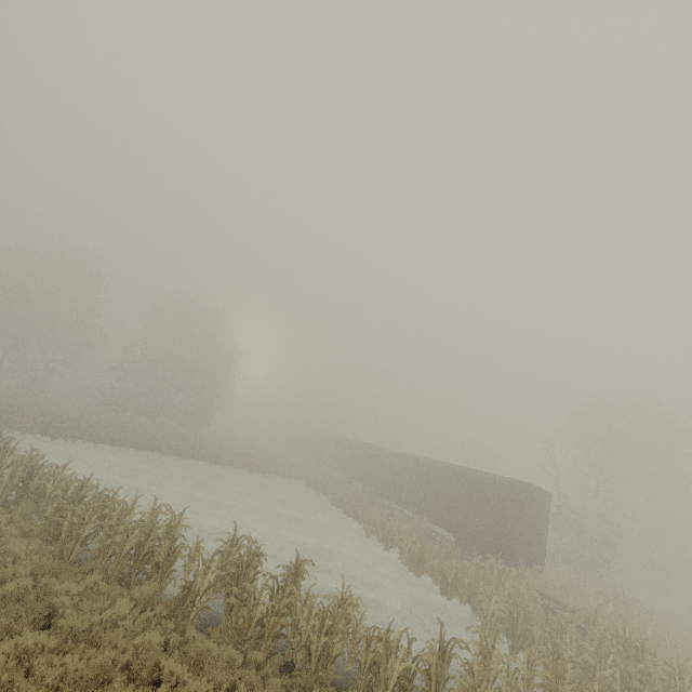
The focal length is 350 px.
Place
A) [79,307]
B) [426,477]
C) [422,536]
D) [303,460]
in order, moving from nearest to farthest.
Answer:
[422,536] < [426,477] < [79,307] < [303,460]

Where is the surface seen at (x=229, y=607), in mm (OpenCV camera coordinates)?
(-3044, 6839, 9062)

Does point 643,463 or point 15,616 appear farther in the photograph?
point 643,463

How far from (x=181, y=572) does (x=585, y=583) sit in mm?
20548

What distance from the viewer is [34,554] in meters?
9.50

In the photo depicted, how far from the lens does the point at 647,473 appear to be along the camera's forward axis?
33.6 metres

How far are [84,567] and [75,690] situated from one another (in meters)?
4.17

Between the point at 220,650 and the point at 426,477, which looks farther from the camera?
the point at 426,477

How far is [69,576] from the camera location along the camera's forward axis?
834 cm

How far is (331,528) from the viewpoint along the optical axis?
76.5 feet

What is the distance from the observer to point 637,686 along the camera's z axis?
849 centimetres

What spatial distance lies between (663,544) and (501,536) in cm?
2474

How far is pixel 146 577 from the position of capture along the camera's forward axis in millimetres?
9805

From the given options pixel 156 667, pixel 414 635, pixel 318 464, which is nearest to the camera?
pixel 156 667

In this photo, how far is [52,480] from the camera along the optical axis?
41.3 ft

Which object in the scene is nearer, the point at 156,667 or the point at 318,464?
the point at 156,667

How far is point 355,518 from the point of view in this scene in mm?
26109
